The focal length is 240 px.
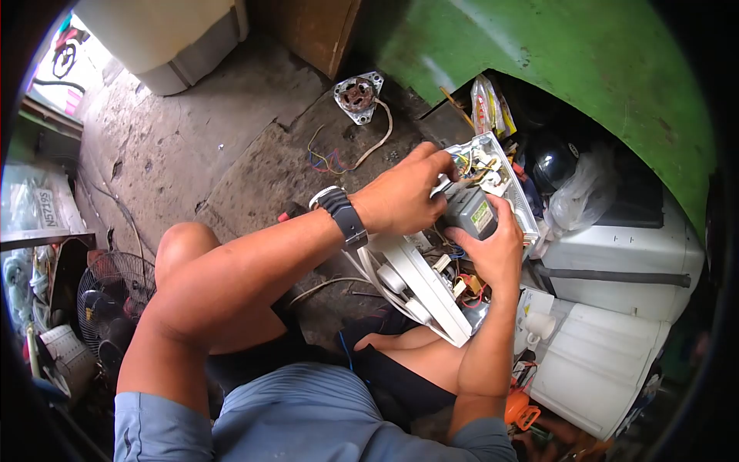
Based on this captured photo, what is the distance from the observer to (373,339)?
60.1 centimetres

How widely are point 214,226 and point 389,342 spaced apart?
0.61 metres

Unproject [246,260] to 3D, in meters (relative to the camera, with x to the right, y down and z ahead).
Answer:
(-0.100, 0.028, 0.185)

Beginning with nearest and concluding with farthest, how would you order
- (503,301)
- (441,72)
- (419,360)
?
(503,301), (419,360), (441,72)

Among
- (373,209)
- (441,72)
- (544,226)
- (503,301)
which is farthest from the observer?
(544,226)

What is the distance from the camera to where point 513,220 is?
0.30 meters

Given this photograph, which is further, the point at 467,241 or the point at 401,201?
the point at 467,241

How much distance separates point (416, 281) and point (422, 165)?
0.489 feet

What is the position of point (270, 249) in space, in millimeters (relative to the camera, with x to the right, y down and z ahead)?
(-80, 19, 194)

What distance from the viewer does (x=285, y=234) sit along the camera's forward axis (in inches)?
8.06

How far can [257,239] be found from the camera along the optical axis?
0.657 feet

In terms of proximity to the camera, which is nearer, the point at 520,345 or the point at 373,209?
the point at 373,209

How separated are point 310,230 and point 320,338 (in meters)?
0.65

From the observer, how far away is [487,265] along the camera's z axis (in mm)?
295

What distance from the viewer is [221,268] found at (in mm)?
176

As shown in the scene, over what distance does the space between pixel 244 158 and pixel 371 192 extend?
0.58 metres

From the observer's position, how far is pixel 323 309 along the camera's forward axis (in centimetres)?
72.6

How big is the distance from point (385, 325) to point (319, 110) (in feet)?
2.42

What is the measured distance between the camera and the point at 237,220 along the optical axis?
2.095 feet

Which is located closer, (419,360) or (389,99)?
(419,360)

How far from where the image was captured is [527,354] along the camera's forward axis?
680mm

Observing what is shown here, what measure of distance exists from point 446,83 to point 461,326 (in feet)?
1.91

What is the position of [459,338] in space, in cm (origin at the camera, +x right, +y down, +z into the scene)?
(15.5, 17.9, 32.8)
